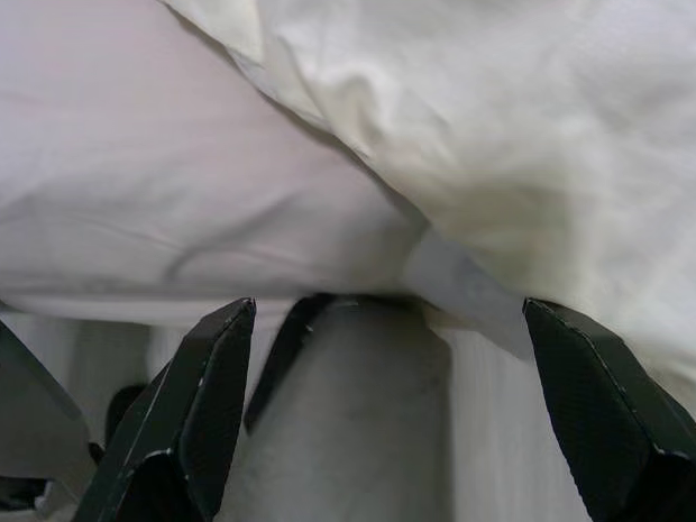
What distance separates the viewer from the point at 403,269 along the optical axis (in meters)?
0.209

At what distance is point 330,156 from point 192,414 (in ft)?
0.448

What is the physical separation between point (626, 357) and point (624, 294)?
0.034 metres

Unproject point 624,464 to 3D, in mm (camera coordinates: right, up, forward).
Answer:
(45, -33, 74)

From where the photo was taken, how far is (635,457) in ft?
0.233

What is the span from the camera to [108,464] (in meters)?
0.066

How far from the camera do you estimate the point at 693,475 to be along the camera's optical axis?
65mm

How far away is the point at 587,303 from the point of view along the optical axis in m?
0.112

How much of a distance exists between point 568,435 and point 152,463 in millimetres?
75

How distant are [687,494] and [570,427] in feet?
0.078

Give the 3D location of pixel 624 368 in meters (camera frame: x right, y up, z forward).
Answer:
(0.049, -0.019, 0.080)

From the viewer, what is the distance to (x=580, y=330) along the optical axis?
3.56 inches

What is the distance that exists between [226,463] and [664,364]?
4.12 inches

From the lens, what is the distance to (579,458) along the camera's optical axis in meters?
0.086

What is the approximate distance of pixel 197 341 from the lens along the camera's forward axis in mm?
88

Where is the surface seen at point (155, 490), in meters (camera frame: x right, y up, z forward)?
(-0.029, -0.034, 0.068)

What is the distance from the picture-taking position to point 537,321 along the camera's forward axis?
107 mm

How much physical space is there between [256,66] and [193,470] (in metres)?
0.151
